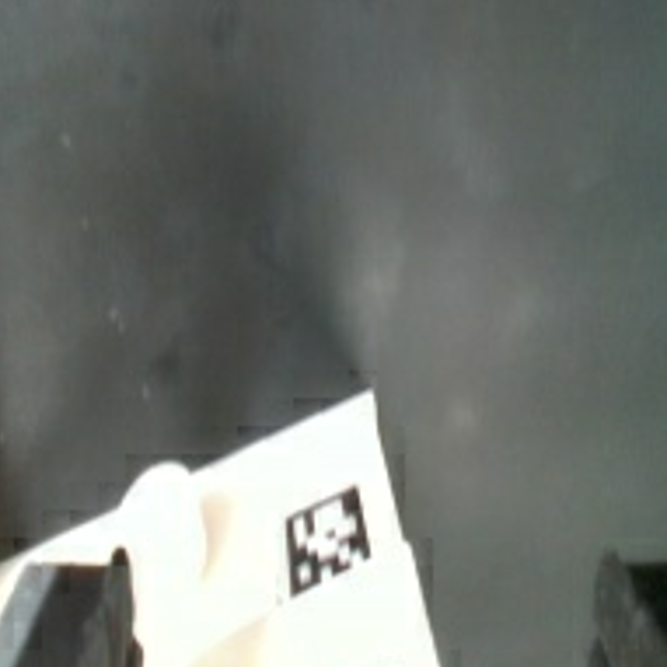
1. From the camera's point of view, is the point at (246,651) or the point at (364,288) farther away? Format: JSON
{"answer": "point at (364,288)"}
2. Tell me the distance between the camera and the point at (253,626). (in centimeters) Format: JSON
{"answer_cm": 13}
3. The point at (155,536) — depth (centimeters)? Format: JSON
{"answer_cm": 11}
